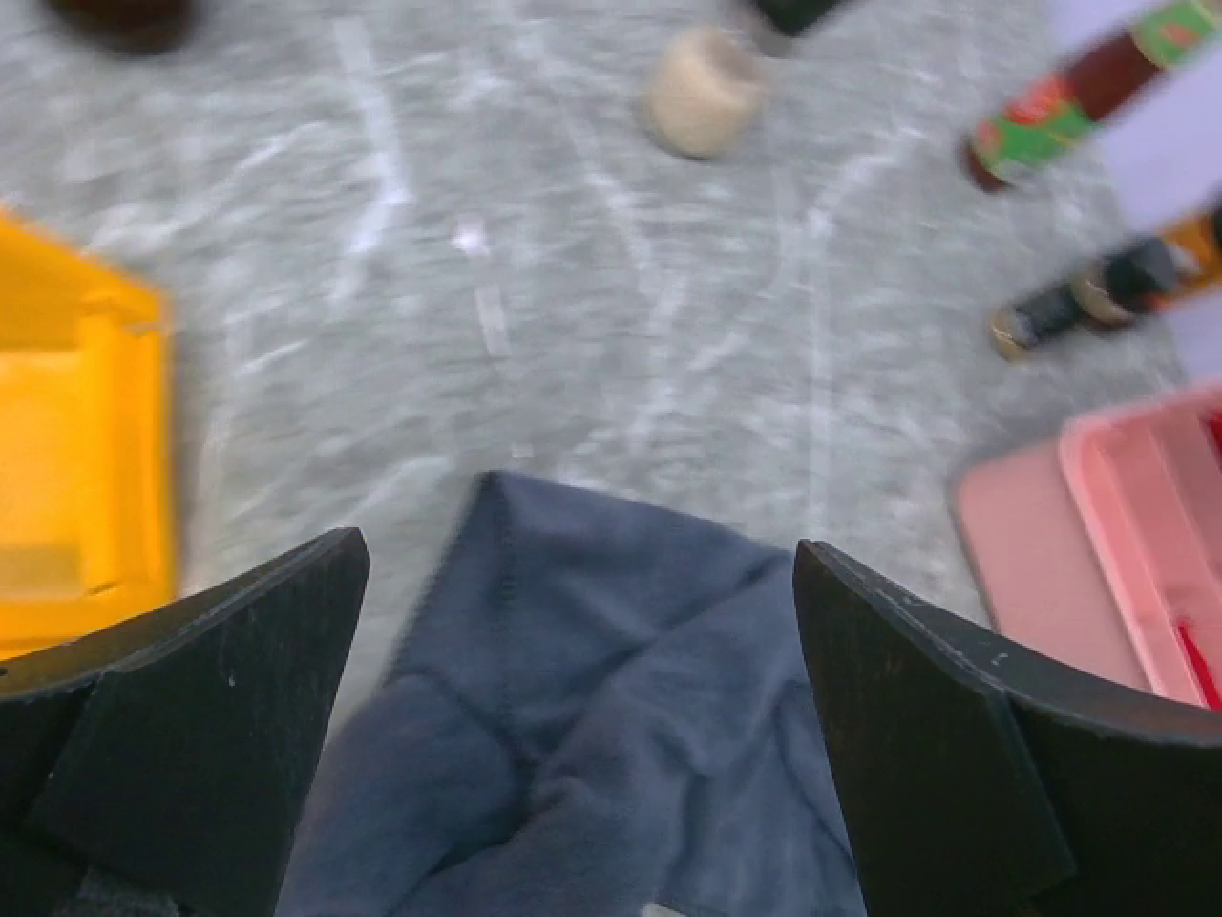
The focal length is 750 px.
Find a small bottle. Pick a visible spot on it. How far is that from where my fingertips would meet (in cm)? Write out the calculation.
Where the fingertips would meet: at (578, 552), depth: about 14.9 cm
Small bottle: at (1041, 125), depth: about 50.1 cm
Ahead = object depth - fingertip depth = 50.1 - 14.9 = 35.2 cm
Right of the fingertips: about 29.9 cm
Down from the fingertips: about -24.7 cm
Distance = sqrt(ahead^2 + right^2 + down^2) = sqrt(35.2^2 + 29.9^2 + (-24.7)^2) = 52.4 cm
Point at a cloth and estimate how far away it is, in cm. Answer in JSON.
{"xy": [587, 740], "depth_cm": 27.2}
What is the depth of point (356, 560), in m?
0.145
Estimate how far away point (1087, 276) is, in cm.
45.0
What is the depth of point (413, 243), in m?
0.343
